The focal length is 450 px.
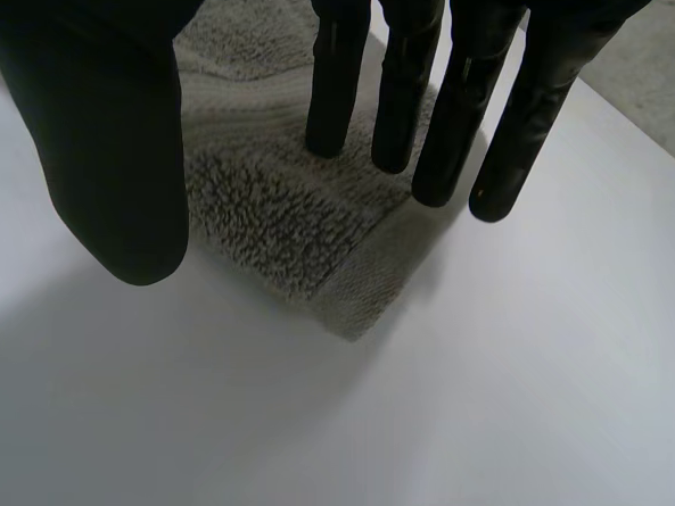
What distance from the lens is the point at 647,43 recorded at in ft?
1.706

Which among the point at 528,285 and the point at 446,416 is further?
the point at 528,285

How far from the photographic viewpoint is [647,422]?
21.0cm

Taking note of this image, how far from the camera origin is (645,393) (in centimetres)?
22.1

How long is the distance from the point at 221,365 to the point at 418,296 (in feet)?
0.280

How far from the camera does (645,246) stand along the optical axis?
0.324 meters

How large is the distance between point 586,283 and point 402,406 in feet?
0.500

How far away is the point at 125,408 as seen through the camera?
125mm

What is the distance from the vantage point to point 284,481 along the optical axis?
0.127m

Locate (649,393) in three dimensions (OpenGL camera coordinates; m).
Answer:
(0.155, -0.070, -0.222)

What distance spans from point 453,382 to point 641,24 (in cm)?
55.7

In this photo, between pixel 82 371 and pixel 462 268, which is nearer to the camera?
pixel 82 371

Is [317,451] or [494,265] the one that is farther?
[494,265]

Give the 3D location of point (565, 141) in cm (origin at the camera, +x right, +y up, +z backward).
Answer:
(19.2, 9.4, -37.6)

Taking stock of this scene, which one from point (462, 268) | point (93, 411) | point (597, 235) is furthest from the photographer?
point (597, 235)

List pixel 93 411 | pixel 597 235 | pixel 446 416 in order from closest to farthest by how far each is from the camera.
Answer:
1. pixel 93 411
2. pixel 446 416
3. pixel 597 235

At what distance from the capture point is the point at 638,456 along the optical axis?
195 millimetres

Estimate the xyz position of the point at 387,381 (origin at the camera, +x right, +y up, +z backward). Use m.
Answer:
(0.018, -0.045, -0.157)

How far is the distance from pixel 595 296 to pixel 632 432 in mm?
72

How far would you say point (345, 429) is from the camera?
5.60 inches

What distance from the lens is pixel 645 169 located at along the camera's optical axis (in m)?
0.448

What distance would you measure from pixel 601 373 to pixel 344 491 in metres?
0.148

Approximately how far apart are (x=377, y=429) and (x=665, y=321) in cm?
22.1
